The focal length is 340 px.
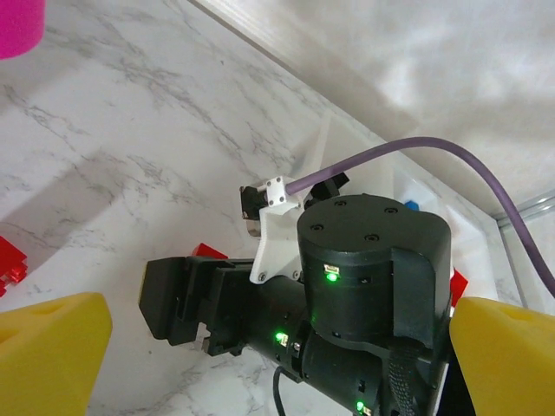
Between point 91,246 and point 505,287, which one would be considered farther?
point 505,287

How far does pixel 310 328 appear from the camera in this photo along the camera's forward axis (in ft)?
0.66

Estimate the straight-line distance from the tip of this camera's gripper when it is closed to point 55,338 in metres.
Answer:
0.05

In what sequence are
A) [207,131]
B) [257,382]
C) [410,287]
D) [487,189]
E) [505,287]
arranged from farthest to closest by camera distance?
[487,189] → [505,287] → [207,131] → [257,382] → [410,287]

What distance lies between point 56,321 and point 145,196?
28.6 cm

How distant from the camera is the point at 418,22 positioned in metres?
0.54

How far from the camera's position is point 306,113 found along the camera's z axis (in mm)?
585

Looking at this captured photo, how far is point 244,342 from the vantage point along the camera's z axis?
0.24m

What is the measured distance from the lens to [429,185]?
2.405 ft

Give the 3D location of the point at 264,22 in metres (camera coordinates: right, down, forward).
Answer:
(-0.019, -0.312, 0.572)

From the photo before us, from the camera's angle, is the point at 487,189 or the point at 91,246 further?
the point at 487,189

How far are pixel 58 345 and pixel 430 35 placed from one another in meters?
0.64

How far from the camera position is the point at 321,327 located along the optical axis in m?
0.17

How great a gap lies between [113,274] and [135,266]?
20mm

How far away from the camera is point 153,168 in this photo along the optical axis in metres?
0.36

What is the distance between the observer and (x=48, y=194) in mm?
292

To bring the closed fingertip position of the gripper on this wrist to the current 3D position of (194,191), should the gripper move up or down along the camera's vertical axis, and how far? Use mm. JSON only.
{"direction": "up", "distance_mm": 46}

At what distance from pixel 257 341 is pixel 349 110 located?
573 mm

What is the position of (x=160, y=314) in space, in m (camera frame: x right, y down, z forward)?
(-0.078, 0.072, 0.227)

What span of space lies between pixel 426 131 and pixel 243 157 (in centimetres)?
45.2

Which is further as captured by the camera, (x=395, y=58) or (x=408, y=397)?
(x=395, y=58)

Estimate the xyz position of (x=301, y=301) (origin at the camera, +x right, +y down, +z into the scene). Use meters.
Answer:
(0.016, 0.060, 0.214)

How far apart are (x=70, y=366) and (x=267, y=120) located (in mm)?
467

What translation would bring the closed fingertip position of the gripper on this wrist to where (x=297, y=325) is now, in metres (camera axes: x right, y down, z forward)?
(0.011, 0.042, 0.109)

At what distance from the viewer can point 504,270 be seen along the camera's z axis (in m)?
0.76

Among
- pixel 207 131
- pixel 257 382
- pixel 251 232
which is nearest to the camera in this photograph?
pixel 251 232

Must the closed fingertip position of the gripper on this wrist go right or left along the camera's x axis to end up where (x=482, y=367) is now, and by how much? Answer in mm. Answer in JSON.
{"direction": "right", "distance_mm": 50}
